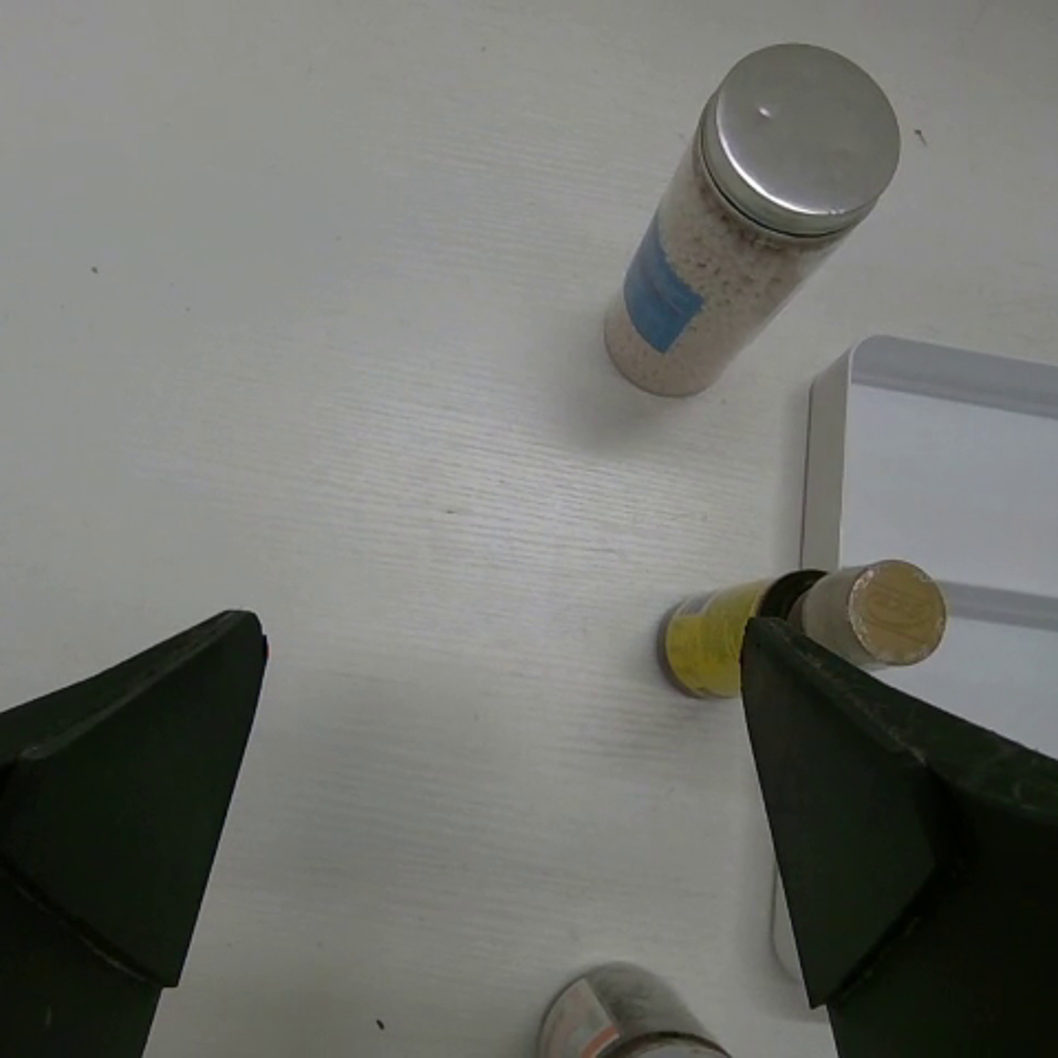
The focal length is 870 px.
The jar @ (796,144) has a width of 0.053m.
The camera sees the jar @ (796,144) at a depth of 0.246m.
